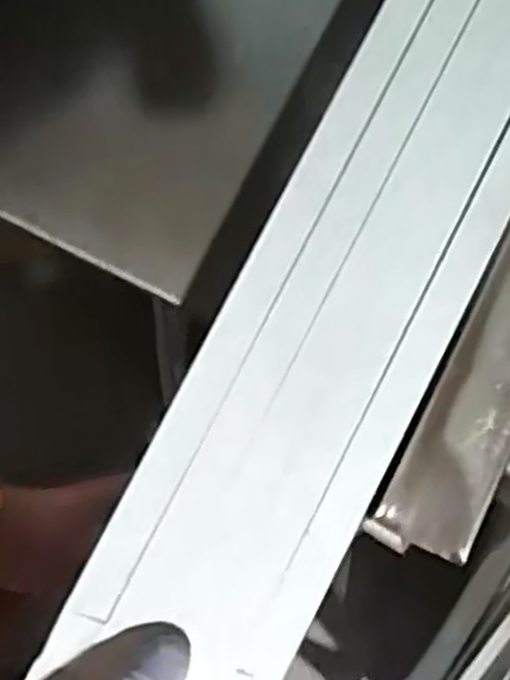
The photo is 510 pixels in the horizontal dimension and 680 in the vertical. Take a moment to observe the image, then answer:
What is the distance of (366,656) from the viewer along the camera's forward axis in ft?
3.25

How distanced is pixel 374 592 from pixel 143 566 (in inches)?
29.93

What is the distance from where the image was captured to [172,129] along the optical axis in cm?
43.2

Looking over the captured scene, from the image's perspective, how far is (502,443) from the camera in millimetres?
307

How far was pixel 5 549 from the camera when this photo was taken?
0.47 meters

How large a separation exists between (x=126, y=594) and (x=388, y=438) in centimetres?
11.4

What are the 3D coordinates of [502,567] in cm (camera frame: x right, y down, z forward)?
(33.5, 30.5, 107.0)

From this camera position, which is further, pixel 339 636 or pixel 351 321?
pixel 339 636

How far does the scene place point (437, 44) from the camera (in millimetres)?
321

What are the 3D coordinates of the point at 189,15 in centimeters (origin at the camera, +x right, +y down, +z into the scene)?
(-3.6, -17.9, 43.2)

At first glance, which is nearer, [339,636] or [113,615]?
[113,615]

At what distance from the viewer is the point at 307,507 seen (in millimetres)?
312

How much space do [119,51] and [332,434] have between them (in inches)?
10.16

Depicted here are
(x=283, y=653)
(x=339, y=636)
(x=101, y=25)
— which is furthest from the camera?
(x=339, y=636)

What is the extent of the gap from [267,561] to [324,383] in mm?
70

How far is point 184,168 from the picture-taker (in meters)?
0.42

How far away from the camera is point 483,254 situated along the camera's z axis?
31.2cm

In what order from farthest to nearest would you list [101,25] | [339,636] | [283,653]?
[339,636] → [101,25] → [283,653]

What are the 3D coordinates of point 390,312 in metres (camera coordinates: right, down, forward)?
(0.054, -0.011, 0.310)

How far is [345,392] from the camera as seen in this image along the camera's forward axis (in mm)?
311

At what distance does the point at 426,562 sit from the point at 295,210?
31.47 inches

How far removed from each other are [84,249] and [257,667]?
0.22 m

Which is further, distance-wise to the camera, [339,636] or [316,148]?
[339,636]
